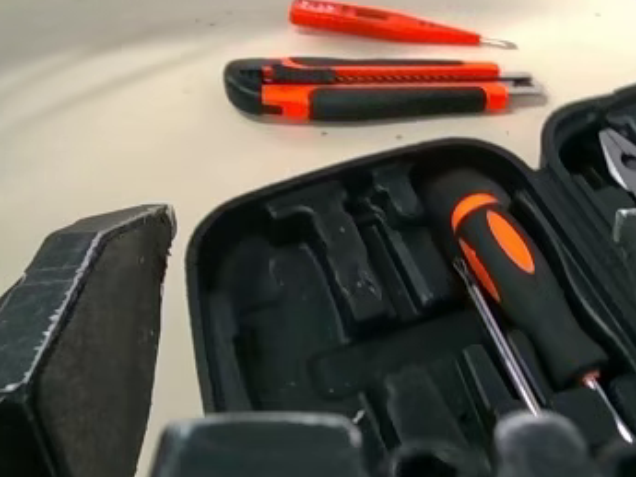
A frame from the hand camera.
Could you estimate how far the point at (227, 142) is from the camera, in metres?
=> 0.34 metres.
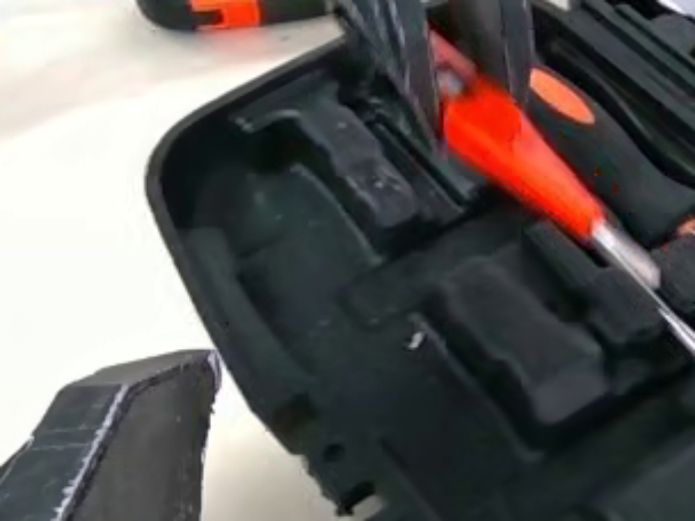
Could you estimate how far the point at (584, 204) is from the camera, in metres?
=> 0.21 metres.
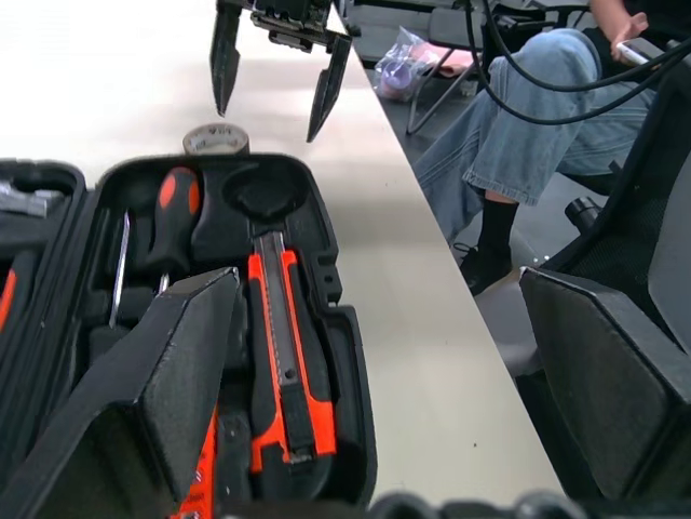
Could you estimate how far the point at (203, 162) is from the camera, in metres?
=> 0.30 metres.
